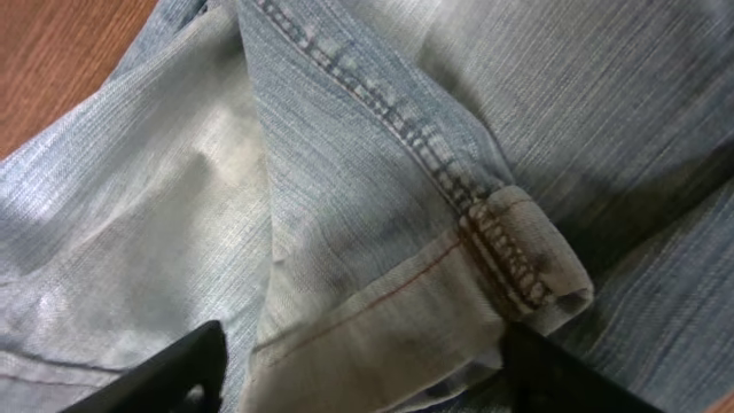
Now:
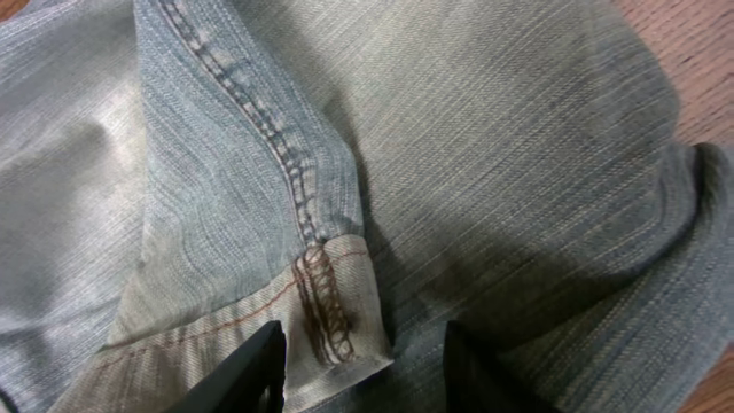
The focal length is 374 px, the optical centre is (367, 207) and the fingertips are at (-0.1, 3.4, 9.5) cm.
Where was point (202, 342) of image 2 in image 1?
[363, 320]
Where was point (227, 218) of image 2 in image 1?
[363, 203]
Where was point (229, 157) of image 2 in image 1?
[351, 147]
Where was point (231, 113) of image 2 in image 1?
[344, 101]
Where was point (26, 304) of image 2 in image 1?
[171, 327]
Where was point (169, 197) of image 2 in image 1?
[302, 196]
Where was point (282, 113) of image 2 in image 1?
[392, 86]
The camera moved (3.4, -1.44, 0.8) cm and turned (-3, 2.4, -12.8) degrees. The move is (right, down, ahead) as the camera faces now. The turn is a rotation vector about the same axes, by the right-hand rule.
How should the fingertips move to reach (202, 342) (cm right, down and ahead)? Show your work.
Same point in image 1: (363, 320)
Lens distortion: small
Corrected for the turn = (363, 320) rotated by (3, -2.4, 12.8) degrees = (325, 294)
Disparity in x = 325 - 202 = 123 px
Pixels from centre = 325 - 367 = -42 px
Depth = (focal length * move right - pixels from centre * move ahead) / disparity = (374 * 3.4 - (-42) * 0.8) / 123 = (1271.6 - (-33.6)) / 123 = 1305.2 / 123 = 10.6 cm
Right of the camera = (x - centre x) * depth / focal length = (202 - 367) * 10.6 / 374 = -4.7 cm
Down from the camera = (y - centre y) * depth / focal length = (342 - 207) * 10.6 / 374 = 3.8 cm
From the fingertips = (right, down, depth) - fingertips = (-4.7, 3.8, 10.6) - (-0.1, 3.4, 9.5) = (-4.6, 0.4, 1.1) cm
Between the fingers? maybe
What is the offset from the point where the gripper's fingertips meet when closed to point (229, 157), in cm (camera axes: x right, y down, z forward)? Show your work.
Same point in image 1: (351, 147)
Lens distortion: small
Corrected for the turn = (351, 147) rotated by (3, -2.4, 12.8) degrees = (351, 123)
Disparity in x = 351 - 229 = 122 px
Pixels from centre = 351 - 367 = -16 px
Depth = (focal length * move right - pixels from centre * move ahead) / disparity = (374 * 3.4 - (-16) * 0.8) / 122 = (1271.6 - (-12.8)) / 122 = 1284.4 / 122 = 10.5 cm
Right of the camera = (x - centre x) * depth / focal length = (229 - 367) * 10.5 / 374 = -3.9 cm
Down from the camera = (y - centre y) * depth / focal length = (157 - 207) * 10.5 / 374 = -1.4 cm
From the fingertips = (right, down, depth) - fingertips = (-3.9, -1.4, 10.5) - (-0.1, 3.4, 9.5) = (-3.8, -4.8, 1.0) cm
Between the fingers? no
